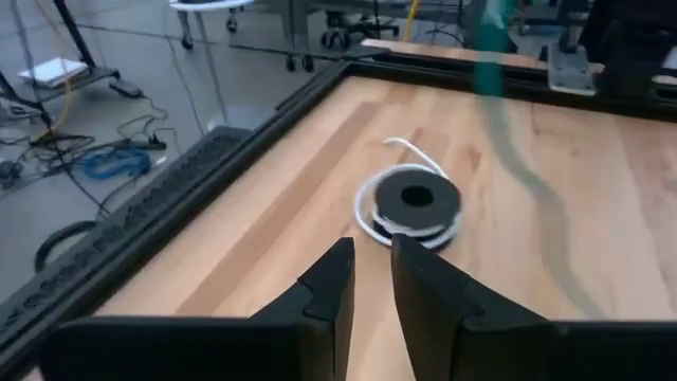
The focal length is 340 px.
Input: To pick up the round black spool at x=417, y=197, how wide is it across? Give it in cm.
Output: 6.5
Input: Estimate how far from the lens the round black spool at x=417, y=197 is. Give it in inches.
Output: 11.0
